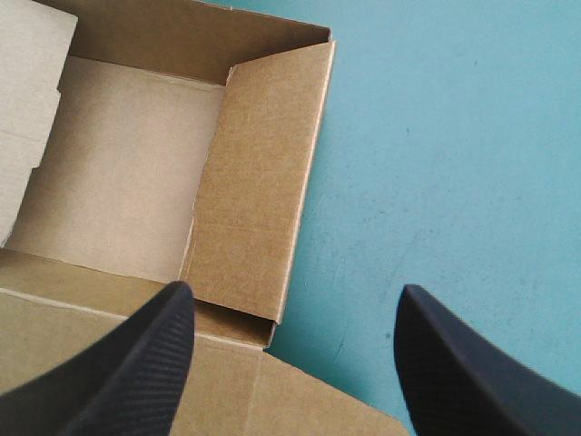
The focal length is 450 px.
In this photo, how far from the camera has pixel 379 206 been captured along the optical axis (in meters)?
0.377

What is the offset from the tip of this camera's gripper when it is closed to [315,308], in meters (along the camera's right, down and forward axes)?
(0.020, 0.057, 0.239)

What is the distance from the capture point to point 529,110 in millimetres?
393

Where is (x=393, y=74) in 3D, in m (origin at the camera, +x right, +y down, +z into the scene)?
(0.092, -0.109, 0.400)

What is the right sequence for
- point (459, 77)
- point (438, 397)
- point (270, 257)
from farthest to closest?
1. point (459, 77)
2. point (270, 257)
3. point (438, 397)

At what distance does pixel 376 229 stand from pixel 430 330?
0.923ft

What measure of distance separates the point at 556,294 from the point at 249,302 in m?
0.264

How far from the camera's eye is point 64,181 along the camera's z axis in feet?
1.245

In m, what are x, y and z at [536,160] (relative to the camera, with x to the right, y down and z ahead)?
(0.209, -0.031, 0.384)

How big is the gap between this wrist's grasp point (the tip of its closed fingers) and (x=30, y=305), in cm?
17.0

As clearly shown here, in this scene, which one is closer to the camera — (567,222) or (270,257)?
(270,257)

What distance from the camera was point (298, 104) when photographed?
0.905 ft

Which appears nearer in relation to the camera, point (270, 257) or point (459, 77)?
point (270, 257)

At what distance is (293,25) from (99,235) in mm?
228

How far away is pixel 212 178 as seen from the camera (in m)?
0.307

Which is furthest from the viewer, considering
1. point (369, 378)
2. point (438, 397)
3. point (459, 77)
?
point (459, 77)

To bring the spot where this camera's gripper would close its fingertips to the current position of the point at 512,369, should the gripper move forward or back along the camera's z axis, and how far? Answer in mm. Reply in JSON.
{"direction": "back", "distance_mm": 42}

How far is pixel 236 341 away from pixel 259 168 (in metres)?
0.104

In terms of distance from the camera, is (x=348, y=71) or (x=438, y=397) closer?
(x=438, y=397)

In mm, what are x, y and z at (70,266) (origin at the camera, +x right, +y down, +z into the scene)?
(-170, 54, 350)

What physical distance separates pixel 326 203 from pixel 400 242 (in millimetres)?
70

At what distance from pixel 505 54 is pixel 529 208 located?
0.458 ft

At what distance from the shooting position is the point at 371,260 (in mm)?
369

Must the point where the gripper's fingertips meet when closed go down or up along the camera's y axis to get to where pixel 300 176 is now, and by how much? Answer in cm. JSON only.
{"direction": "up", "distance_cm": 4.4}

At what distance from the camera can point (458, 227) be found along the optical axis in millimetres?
373

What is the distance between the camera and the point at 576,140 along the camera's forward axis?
388 millimetres

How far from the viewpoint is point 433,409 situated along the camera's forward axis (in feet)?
0.312
